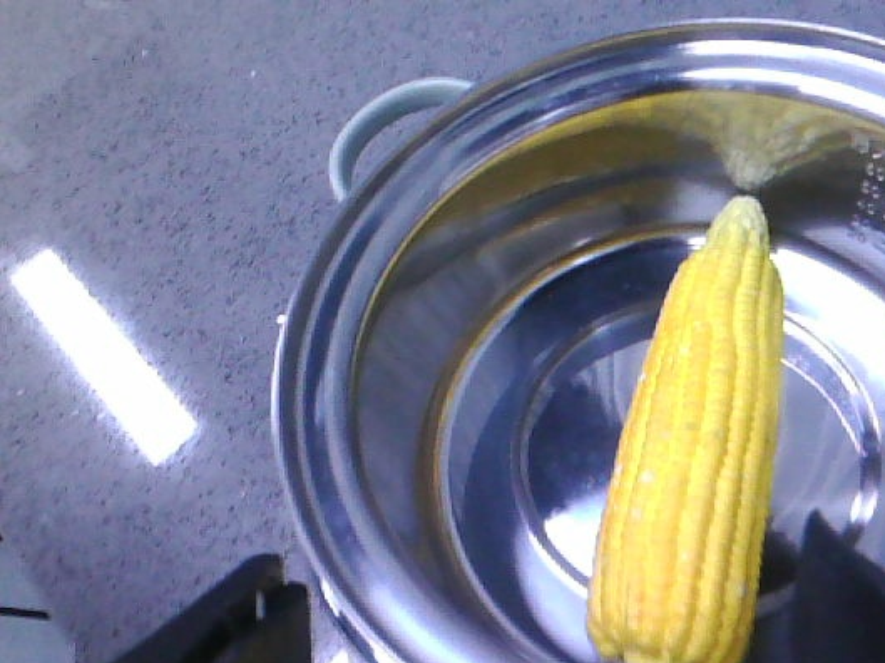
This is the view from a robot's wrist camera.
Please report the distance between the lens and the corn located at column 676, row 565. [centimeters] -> 24 cm
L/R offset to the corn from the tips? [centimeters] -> Right: 4 cm
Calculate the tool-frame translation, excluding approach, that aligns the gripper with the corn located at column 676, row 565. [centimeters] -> Right: 4 cm, then down: 6 cm
